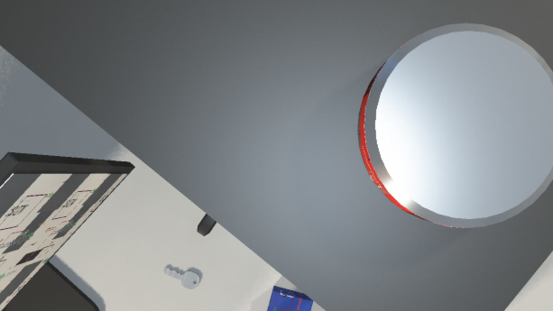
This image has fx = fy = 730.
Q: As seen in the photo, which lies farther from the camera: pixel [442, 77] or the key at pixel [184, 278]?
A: key at pixel [184, 278]
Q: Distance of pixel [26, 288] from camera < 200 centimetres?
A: Yes.
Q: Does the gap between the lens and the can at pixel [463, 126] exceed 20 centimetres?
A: Yes.
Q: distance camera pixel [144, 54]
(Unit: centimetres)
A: 33.1
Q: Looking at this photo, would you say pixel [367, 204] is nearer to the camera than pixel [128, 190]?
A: Yes.
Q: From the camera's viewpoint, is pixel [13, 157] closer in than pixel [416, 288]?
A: No.
